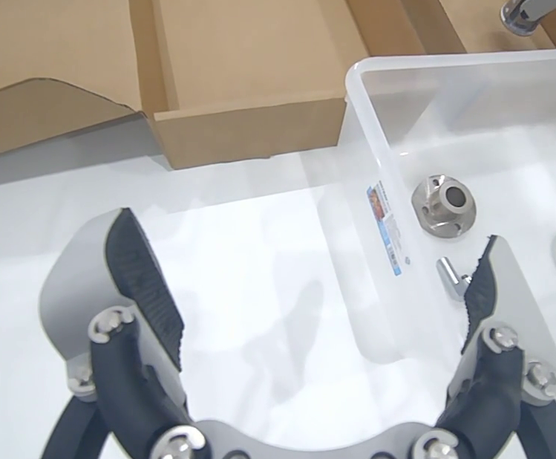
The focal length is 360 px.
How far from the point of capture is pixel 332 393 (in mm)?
244

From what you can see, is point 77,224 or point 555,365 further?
point 77,224

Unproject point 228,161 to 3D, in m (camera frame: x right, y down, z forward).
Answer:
(-0.041, -0.056, 0.293)

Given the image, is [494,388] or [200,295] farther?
[200,295]

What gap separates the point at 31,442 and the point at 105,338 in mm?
203

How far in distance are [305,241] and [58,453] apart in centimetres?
21.7

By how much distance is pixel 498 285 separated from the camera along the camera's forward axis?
0.09 metres

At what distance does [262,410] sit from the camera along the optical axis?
0.24m

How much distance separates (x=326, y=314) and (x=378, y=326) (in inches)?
1.58

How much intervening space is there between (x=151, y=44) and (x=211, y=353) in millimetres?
247

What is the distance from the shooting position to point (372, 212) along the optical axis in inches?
9.49

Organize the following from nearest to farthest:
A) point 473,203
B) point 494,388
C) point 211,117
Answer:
point 494,388 → point 211,117 → point 473,203

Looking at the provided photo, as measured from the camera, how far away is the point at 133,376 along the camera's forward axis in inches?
3.05

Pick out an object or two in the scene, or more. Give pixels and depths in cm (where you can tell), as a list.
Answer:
- clear plastic bin [371, 139]
- flanged metal hub [446, 203]: 28.3 cm

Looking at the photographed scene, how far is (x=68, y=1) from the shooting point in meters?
0.26

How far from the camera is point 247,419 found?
0.765 ft

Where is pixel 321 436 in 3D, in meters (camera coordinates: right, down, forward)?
(0.029, 0.137, 0.234)

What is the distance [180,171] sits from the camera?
286 mm
